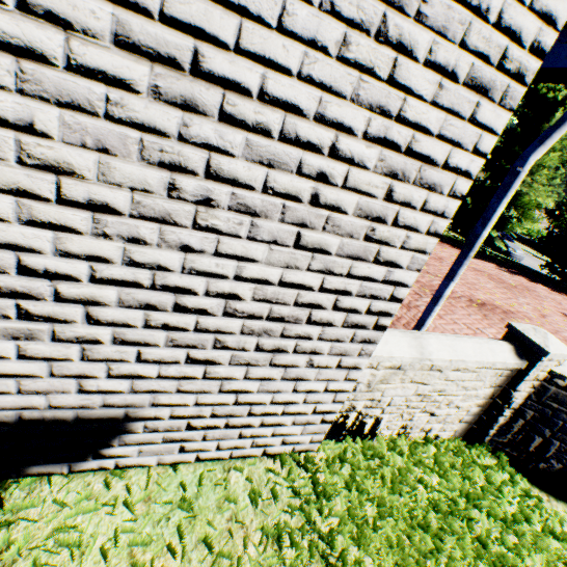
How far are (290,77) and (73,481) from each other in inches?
103

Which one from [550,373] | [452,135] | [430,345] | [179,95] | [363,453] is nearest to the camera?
[179,95]

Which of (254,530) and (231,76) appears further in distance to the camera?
(254,530)

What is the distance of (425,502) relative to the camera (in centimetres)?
301

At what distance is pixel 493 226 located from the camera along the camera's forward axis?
18.1m

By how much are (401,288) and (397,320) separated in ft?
11.7

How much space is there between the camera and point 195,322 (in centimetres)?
175

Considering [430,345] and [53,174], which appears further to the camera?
[430,345]

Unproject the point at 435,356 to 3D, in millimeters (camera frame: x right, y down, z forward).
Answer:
(1250, 596, 2802)

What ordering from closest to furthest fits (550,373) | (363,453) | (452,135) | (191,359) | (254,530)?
1. (452,135)
2. (191,359)
3. (254,530)
4. (363,453)
5. (550,373)

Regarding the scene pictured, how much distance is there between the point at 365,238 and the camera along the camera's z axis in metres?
1.79

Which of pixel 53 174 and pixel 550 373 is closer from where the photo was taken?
pixel 53 174

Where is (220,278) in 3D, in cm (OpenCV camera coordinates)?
(-32, -3, 165)

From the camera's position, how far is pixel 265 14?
1123 millimetres

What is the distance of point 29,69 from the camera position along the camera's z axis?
1.01 metres

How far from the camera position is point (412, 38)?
1.32 meters

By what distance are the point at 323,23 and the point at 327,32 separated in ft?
0.11

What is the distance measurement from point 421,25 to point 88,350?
2.07m

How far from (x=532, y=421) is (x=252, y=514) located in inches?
123

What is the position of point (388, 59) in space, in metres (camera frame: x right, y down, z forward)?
(0.43, -0.92, 1.33)

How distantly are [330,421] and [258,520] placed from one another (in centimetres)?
83

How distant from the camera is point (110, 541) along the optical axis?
77.9 inches

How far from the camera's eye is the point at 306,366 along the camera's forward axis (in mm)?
2215
